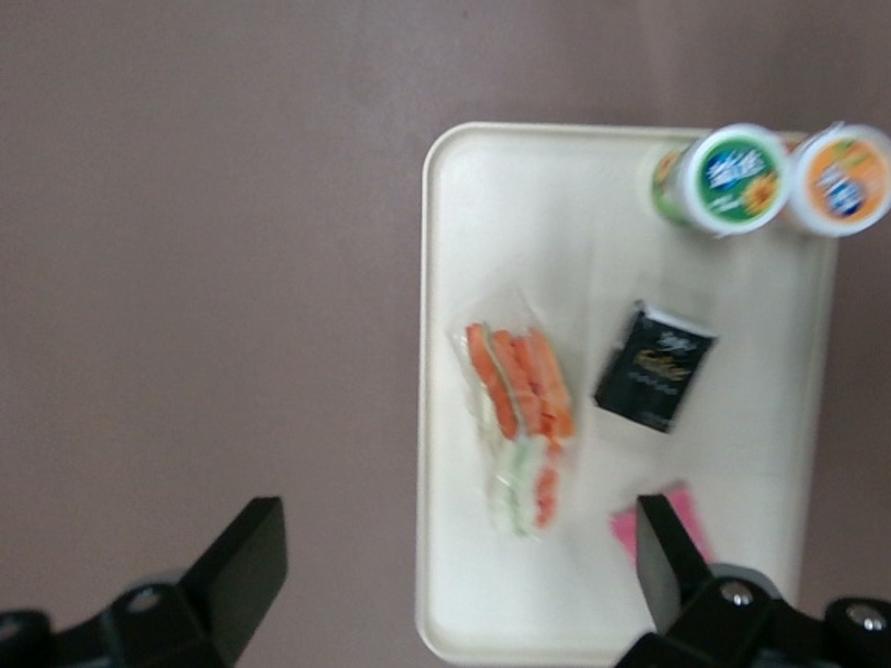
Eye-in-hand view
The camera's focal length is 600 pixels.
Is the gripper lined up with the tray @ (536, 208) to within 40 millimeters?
No.
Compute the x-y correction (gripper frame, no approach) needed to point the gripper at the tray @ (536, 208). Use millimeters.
30 millimeters to the right; 79 millimeters up.
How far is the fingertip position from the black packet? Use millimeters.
242 millimeters.
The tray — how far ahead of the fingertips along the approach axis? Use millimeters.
243 millimeters.
